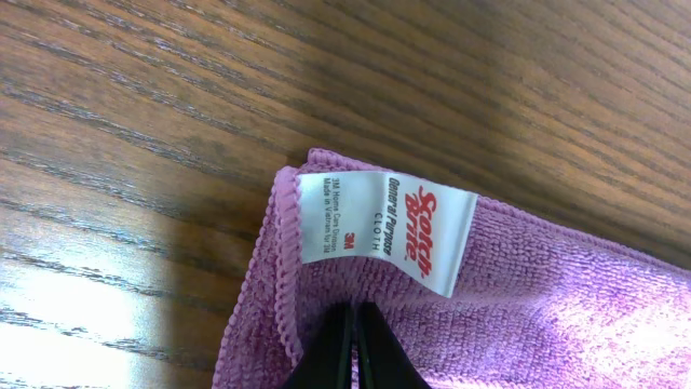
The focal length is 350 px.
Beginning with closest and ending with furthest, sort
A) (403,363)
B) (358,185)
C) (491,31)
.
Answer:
(403,363) < (358,185) < (491,31)

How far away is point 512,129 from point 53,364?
5.42 inches

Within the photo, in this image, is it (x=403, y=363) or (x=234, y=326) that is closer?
(x=403, y=363)

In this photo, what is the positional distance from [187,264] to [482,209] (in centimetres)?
8.3

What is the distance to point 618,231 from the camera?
0.133 metres

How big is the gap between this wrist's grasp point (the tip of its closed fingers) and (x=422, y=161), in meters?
0.050

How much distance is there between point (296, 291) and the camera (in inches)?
3.40

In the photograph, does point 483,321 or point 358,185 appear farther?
point 483,321

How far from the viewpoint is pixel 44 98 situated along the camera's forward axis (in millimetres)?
73

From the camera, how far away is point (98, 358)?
0.082 m

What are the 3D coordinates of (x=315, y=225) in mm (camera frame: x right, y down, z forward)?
(-8, 7, 83)

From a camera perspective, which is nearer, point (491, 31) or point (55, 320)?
point (55, 320)

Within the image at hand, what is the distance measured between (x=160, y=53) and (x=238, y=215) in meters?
0.041

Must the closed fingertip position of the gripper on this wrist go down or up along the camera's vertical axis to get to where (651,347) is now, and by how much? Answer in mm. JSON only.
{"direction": "down", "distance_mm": 24}

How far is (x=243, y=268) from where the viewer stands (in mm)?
90

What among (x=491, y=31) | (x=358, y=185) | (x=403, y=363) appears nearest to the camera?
(x=403, y=363)

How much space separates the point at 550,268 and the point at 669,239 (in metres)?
0.077

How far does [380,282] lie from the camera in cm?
9.5

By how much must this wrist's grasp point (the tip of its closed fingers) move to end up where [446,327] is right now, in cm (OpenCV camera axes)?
(3.0, 0.6, 1.0)

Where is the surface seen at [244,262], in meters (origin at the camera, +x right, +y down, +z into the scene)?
(-0.027, 0.017, 0.090)

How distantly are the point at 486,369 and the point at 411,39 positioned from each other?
10.3cm

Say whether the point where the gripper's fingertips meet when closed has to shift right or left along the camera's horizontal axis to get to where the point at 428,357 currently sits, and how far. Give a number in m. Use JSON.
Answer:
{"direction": "right", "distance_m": 0.025}

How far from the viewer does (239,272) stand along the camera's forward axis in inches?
3.53

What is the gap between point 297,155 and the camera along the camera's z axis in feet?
0.299

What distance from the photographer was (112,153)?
0.257 ft

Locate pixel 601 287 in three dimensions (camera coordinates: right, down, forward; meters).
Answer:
(0.085, 0.031, 0.116)

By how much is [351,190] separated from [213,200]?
3.4cm
